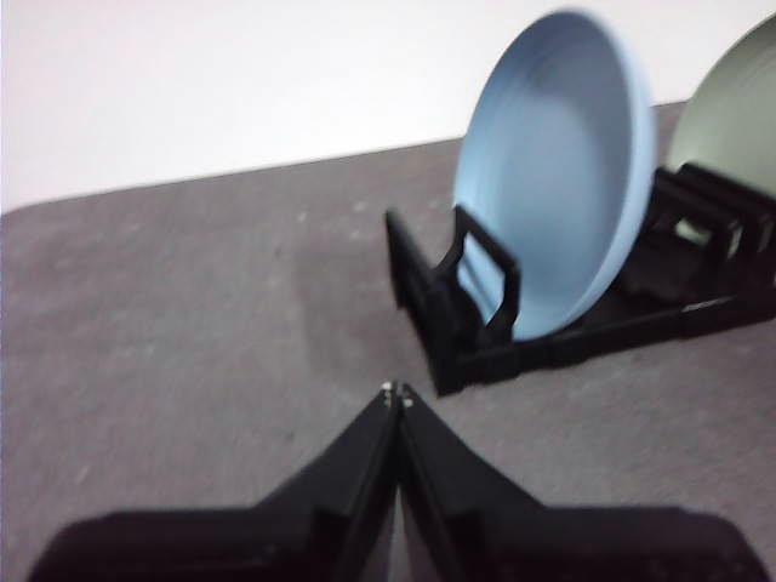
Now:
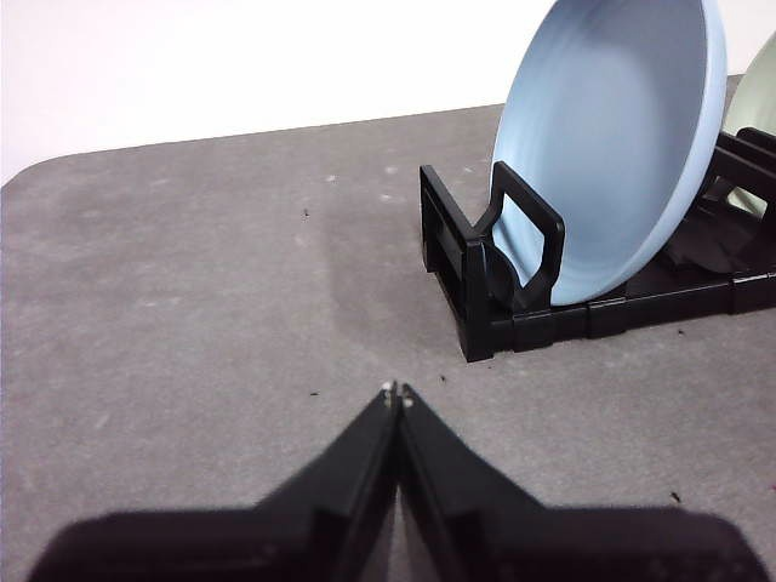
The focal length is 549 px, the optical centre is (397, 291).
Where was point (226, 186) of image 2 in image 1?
[198, 229]
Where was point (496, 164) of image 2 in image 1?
[457, 206]
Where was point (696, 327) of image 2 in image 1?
[651, 354]
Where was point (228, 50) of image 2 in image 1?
[197, 95]
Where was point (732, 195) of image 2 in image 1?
[679, 227]
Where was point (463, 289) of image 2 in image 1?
[431, 328]
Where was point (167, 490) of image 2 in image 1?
hidden
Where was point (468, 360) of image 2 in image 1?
[439, 395]
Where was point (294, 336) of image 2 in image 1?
[269, 379]
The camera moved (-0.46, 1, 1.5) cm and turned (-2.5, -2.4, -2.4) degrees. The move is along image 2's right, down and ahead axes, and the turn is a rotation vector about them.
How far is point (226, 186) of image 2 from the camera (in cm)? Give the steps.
Same point in image 1: (198, 229)
Lens distortion: small
Without the rotation = (198, 229) rotated by (2.5, 2.4, 2.4) degrees = (226, 198)
Shift in y = 198 - 186 = 12 px
Pixels from centre = 198 - 291 = -93 px
Depth = (focal length · move down - pixels from centre · move ahead) / shift = (549 · 1 - (-93) · 1.5) / 12 = (549 - (-139.5)) / 12 = 688.5 / 12 = 57.4 cm
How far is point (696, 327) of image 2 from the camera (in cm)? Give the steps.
Same point in image 1: (651, 354)
Lens distortion: small
Without the rotation = (651, 354) rotated by (2.5, 2.4, 2.4) degrees = (676, 342)
Shift in x = 676 - 696 = -20 px
Pixels from centre = 676 - 397 = 279 px
Depth = (focal length · move right - pixels from centre · move ahead) / shift = (549 · (-0.46) - 279 · 1.5) / (-20) = (-252.54 - 418.5) / (-20) = -671.04 / (-20) = 33.6 cm
